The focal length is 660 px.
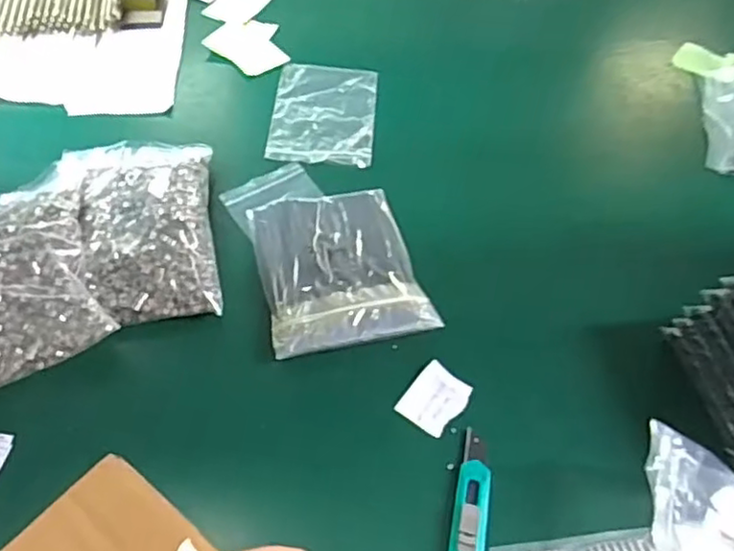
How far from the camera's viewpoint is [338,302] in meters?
0.613

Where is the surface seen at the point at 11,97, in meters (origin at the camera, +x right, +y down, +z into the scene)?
(-0.440, -0.220, 0.802)

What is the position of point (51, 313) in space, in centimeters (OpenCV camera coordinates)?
(-27.2, 3.3, 55.9)

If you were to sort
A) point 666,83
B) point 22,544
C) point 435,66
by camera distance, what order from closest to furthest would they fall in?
1. point 22,544
2. point 666,83
3. point 435,66

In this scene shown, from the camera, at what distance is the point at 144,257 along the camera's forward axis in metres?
0.608

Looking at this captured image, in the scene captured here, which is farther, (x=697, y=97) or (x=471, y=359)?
(x=697, y=97)

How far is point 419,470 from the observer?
0.551m

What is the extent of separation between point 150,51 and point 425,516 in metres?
0.683

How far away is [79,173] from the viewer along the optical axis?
26.44 inches

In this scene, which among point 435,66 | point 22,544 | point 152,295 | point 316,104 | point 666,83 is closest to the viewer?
point 22,544

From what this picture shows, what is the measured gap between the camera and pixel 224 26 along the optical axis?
3.000ft

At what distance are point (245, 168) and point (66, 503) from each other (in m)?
0.492

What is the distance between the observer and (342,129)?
0.801 meters

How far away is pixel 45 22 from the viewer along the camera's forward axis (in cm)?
87.7

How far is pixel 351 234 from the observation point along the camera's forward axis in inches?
26.44

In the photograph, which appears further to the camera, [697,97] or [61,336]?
[697,97]

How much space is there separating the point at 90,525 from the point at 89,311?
293 mm

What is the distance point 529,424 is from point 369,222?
25.2 cm

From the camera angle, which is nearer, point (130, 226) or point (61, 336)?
point (61, 336)

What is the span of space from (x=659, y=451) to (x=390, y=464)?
0.680 feet

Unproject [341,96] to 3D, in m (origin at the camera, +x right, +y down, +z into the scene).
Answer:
(-0.033, -0.228, 0.844)

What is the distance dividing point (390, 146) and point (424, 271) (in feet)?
0.593

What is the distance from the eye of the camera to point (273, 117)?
2.656 ft
